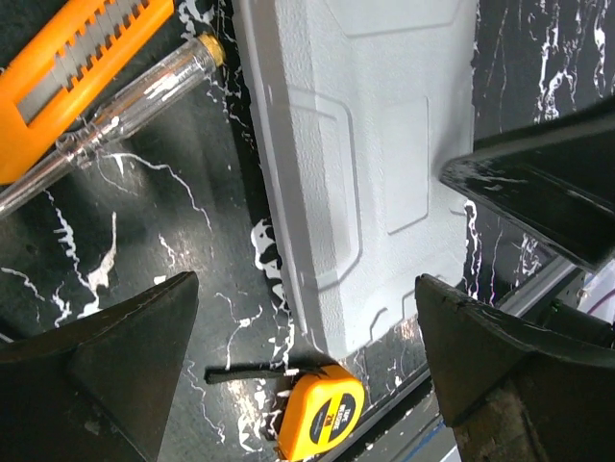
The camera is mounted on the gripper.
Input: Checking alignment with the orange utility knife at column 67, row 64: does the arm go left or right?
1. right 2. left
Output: 2. left
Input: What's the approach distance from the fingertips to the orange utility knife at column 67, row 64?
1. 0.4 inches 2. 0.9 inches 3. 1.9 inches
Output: 3. 1.9 inches
